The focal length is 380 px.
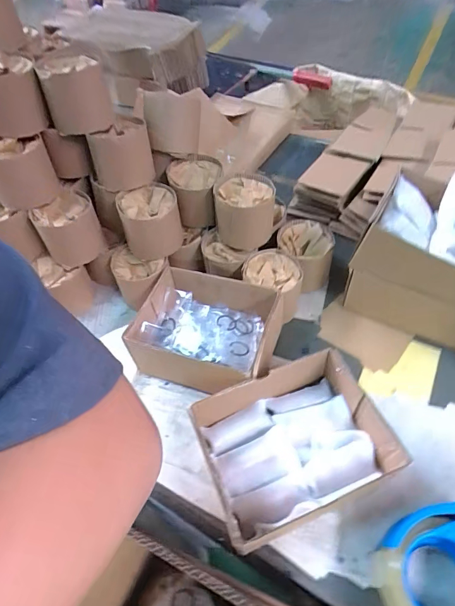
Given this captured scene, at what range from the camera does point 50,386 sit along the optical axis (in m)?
0.151

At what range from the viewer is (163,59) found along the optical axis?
3.135 feet

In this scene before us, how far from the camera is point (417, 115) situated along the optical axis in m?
0.748

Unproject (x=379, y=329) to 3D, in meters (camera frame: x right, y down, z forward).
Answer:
(0.237, 0.042, 0.586)

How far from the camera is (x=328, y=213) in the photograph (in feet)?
2.373

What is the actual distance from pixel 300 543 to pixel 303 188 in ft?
1.829

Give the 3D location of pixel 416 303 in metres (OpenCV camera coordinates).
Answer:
(0.267, 0.001, 0.531)

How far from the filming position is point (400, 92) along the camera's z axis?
1.084m

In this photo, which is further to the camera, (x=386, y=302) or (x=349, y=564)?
(x=386, y=302)

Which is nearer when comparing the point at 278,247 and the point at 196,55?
the point at 278,247

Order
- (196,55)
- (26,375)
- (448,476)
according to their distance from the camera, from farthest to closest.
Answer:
(196,55), (448,476), (26,375)

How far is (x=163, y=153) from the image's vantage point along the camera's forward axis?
63.1 cm

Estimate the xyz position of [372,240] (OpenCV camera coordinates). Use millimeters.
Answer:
(196, -84, 508)

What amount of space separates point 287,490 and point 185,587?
0.207 metres

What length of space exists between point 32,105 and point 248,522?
0.621m

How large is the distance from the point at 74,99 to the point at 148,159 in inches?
5.03

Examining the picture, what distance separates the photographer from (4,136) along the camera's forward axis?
1.827ft

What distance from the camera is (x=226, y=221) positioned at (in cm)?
61.4

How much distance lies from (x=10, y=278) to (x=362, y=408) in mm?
407

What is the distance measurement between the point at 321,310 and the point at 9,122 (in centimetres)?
54.7

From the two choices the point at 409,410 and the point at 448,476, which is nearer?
the point at 448,476

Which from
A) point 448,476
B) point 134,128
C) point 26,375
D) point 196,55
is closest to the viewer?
point 26,375

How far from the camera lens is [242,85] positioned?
3.864 feet
